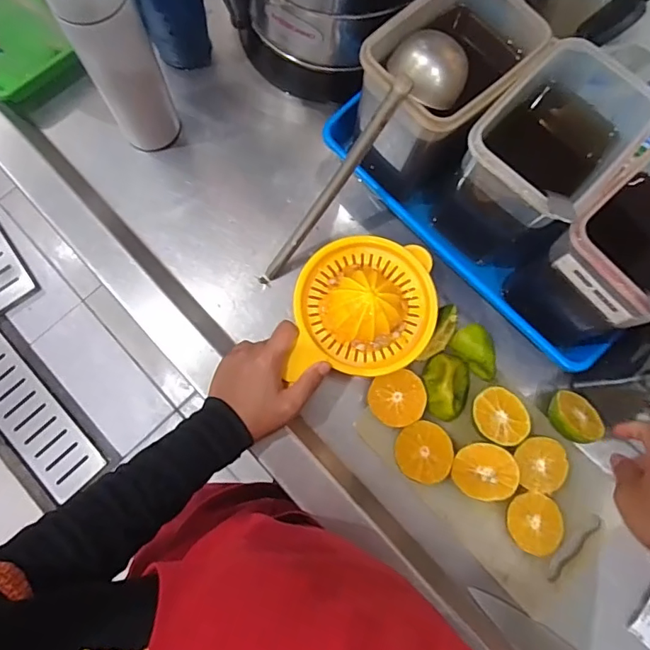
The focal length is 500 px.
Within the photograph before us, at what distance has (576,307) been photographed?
1.575 ft

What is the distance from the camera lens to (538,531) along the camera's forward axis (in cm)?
47.6

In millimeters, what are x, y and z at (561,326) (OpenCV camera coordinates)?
(229, 0, 497)

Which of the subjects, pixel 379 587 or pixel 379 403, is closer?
pixel 379 587

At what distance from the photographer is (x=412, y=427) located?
0.483 m

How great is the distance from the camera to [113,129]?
54.5 centimetres

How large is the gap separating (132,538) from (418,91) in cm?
40.5

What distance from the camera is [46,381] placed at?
1.255 meters

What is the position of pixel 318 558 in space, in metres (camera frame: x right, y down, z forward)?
(-0.005, 0.146, 0.325)

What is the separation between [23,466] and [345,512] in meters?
1.083

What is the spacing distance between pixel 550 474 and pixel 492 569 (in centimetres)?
10.4

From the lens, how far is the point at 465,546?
49.5 cm

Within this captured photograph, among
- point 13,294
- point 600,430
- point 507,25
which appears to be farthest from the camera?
point 13,294

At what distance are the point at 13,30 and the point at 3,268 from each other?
88.5 cm

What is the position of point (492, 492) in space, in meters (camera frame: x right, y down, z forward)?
(0.153, 0.152, 0.477)

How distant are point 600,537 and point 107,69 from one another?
0.627m

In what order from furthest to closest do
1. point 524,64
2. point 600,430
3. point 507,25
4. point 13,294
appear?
point 13,294 → point 600,430 → point 507,25 → point 524,64

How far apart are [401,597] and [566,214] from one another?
0.903ft

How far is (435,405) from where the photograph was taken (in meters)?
0.493

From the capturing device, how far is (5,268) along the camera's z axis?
1234 mm

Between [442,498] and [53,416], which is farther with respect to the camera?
[53,416]

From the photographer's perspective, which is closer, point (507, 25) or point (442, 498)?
point (507, 25)

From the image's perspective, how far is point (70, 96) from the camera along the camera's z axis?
0.550 m
